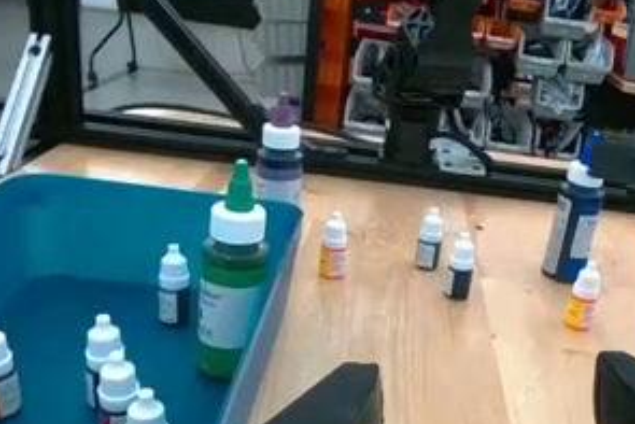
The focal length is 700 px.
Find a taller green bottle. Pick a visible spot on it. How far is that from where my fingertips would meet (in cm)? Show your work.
Where the fingertips would meet: pixel (492, 379), depth ≈ 10.9 cm
Taller green bottle: pixel (231, 285), depth ≈ 35.1 cm
Forward = object depth - fingertip depth = 35.1 - 10.9 = 24.2 cm
Right of the fingertips ≈ -10.8 cm
Down from the fingertips ≈ -0.6 cm
Straight-line distance = √(forward² + right² + down²) = √(24.2² + (-10.8)² + (-0.6)²) = 26.5 cm
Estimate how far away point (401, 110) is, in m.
0.72
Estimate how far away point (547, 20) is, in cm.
216.0
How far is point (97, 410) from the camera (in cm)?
31.7
